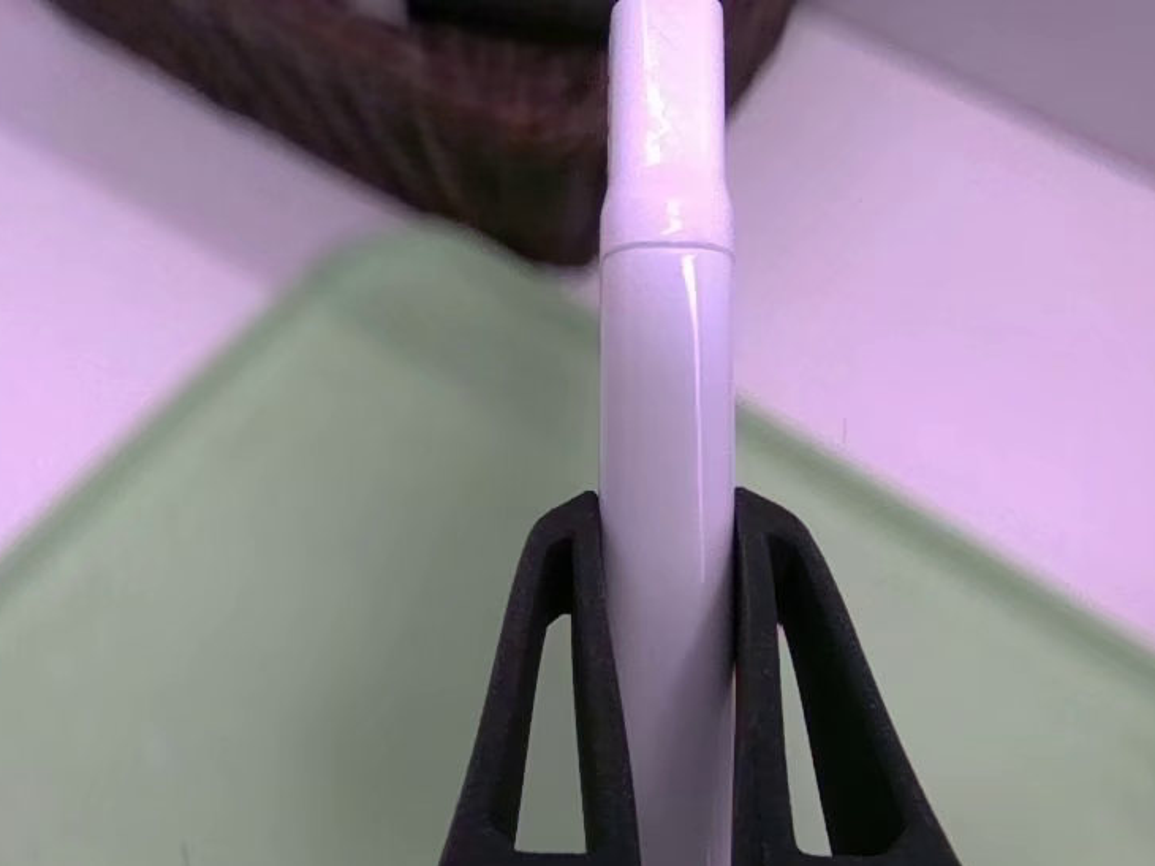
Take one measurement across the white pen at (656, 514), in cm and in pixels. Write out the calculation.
True span ≈ 1.5 cm
Endpoints: (601, 514), (733, 515)
Span in the image = sqrt((733 - 601)^2 + (515 - 514)^2) = 132 px
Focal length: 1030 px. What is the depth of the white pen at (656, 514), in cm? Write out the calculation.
Depth = focal length * true span / span in the image = 1030 * 1.5 / 132 = 11.7 cm
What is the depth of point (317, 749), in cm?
25.2
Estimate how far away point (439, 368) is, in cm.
29.8
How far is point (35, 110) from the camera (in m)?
0.344
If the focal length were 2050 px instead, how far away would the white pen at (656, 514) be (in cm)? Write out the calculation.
Depth = focal length * true span / span in the image = 2050 * 1.5 / 132 = 23.3 cm
